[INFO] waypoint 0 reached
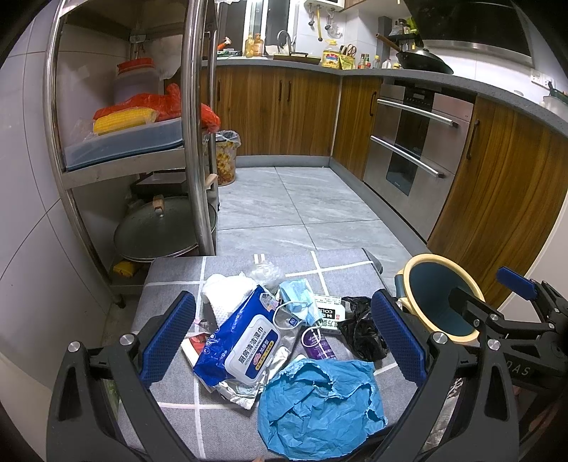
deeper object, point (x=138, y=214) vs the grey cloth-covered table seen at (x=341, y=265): Point (x=138, y=214).
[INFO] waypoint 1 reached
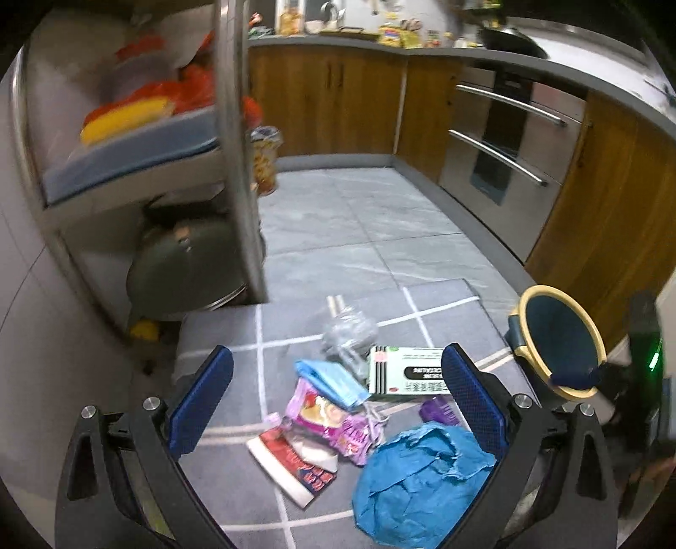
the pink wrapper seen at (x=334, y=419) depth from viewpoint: 0.241 meters.
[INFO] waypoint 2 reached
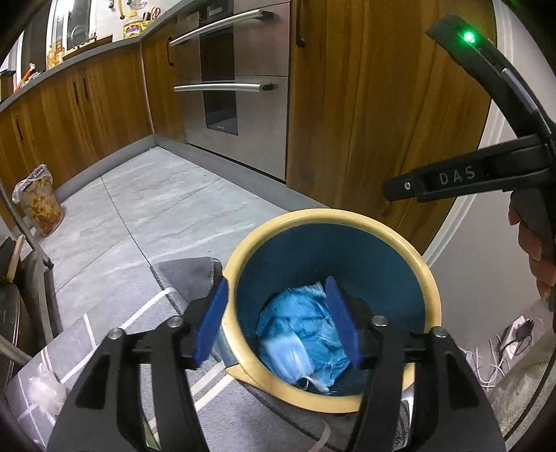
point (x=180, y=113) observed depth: 0.820 meters.
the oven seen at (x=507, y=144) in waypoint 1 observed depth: 0.667 meters.
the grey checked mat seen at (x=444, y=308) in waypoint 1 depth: 0.416 meters.
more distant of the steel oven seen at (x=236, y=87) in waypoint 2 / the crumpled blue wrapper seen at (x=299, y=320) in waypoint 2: The steel oven.
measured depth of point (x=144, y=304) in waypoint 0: 0.348 meters.
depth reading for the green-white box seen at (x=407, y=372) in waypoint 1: 0.312 meters.
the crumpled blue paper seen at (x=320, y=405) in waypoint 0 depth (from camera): 0.217 meters.
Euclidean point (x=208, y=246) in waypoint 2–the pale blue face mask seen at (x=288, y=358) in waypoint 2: 0.413 meters.
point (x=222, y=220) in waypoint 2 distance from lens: 0.688 meters.
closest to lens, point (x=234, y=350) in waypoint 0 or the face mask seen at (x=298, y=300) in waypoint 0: Point (x=234, y=350) in waypoint 0.
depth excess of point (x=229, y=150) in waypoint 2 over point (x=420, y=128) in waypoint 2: 0.435 meters.
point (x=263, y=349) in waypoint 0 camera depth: 0.274 meters.
